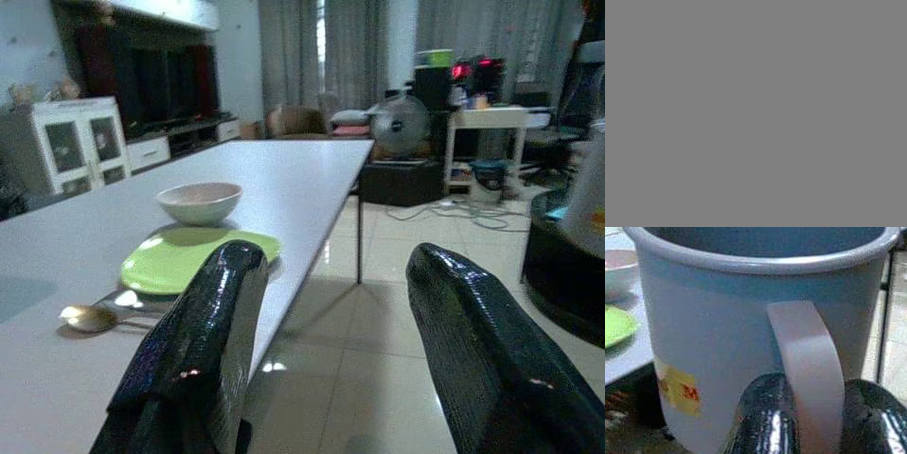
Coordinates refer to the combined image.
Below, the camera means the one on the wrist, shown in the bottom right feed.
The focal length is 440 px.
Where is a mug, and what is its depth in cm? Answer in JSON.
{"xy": [759, 311], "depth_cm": 10.9}
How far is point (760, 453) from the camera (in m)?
0.067
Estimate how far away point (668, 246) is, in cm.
11.0
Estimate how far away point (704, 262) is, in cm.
10.5
